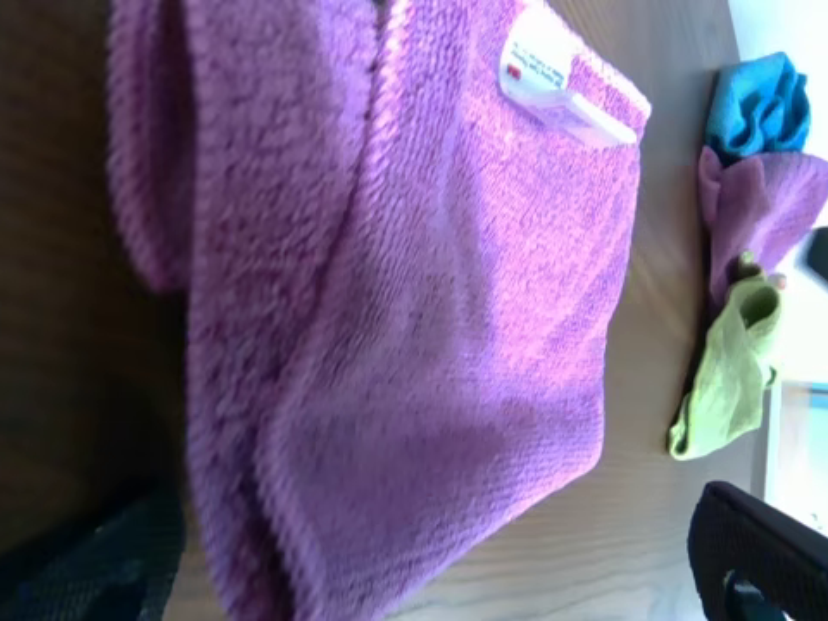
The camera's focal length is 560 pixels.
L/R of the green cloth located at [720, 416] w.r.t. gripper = right
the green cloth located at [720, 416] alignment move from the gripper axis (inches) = 9 to the right, then 8 down
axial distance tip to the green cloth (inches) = 12
